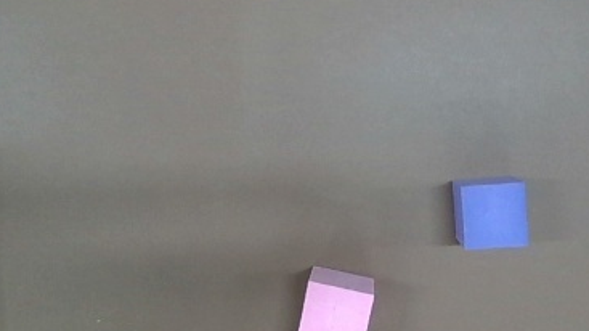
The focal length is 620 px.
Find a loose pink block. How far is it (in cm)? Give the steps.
Pixel: (336, 312)
Edge pixels: (302, 304), (369, 317)
Size in pixels = sqrt((369 - 302)^2 + (317 - 304)^2) = 68 px
Physical size: about 6.5 cm
Distance from the camera = focal length * physical size / size in pixels = 620 * 6.5 / 68 = 59.3 cm
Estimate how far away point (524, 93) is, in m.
0.63
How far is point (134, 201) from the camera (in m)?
0.63
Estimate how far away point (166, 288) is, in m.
0.64
